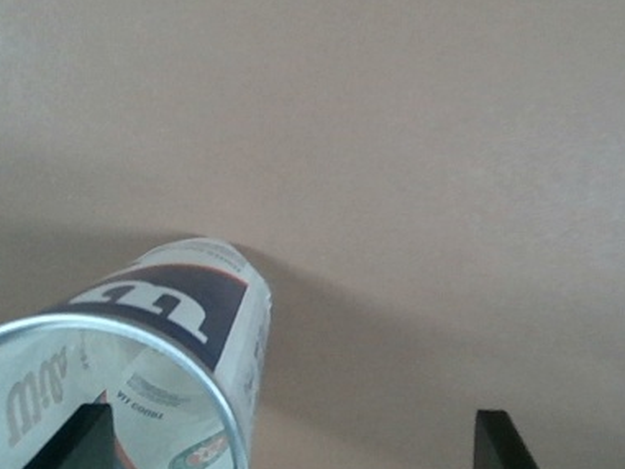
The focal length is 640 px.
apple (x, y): No apple in view.
tennis can visible: 1.
